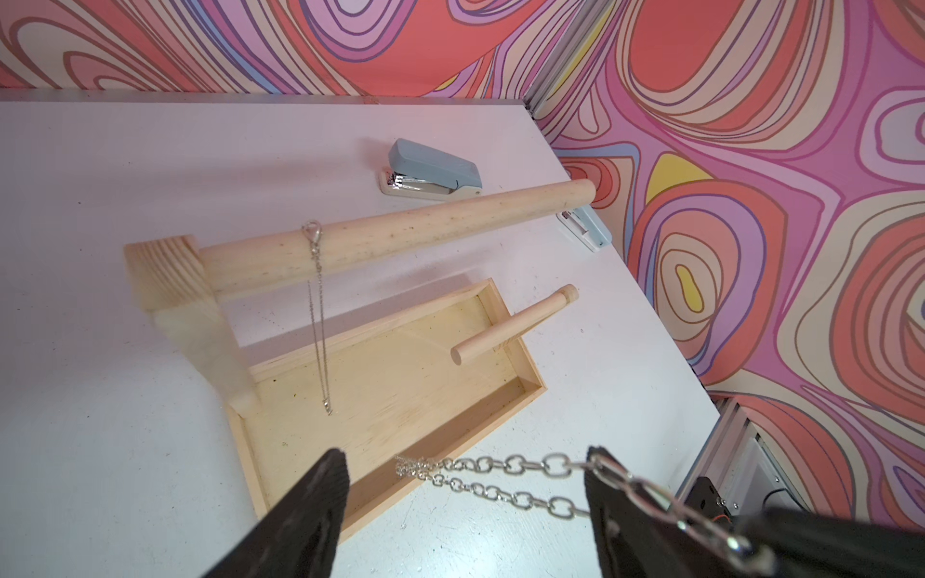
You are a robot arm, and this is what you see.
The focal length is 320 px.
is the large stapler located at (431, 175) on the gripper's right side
No
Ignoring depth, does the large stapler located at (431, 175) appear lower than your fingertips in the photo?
No
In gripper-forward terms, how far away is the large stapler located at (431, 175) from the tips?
40.0 centimeters
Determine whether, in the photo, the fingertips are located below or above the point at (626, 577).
Above
